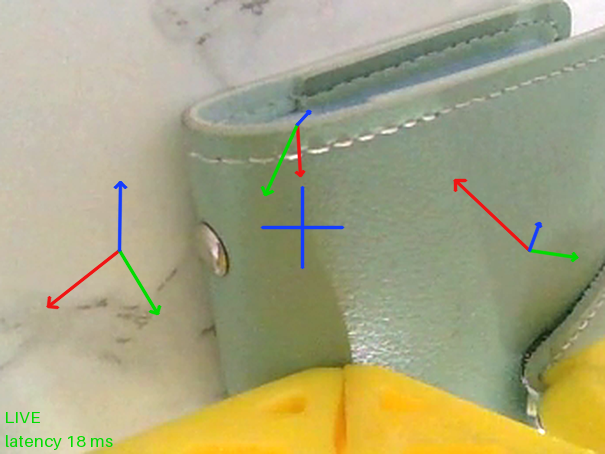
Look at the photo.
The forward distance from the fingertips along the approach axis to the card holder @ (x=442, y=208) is 7 millimetres.
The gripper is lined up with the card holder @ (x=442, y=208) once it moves 13 millimetres right and 27 millimetres up.
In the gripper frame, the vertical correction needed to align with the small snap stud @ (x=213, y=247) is 27 millimetres up.
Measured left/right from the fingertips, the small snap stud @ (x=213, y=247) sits 15 millimetres left.
